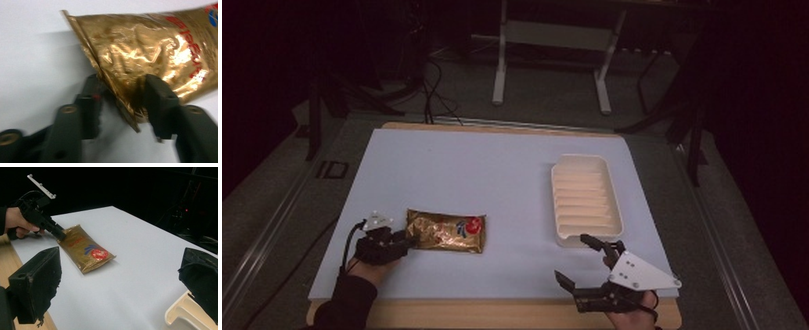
Q1. How far is the packet at <85, 248> from where the picture was taken?
(A) 381 millimetres (B) 614 millimetres
A1. A

Q2. Is point <182, 208> or point <170, 195> the nearer one?
(A) point <182, 208> (B) point <170, 195>
A2. B

Q3. which of point <46, 316> and point <102, 273> does the camera see from farther away
(A) point <46, 316> (B) point <102, 273>
A3. B

Q4. Compute the depth of point <55, 298> in camera coordinates.
(A) 1163 millimetres (B) 566 millimetres (C) 276 millimetres
A4. C

Q5. Guess how far point <176, 195> is from the lens.
(A) 1418 millimetres (B) 680 millimetres
A5. A

Q6. Can you tell how far point <93, 201> is from the camera?
(A) 661 millimetres (B) 1338 millimetres (C) 2707 millimetres (D) 5478 millimetres
A6. B

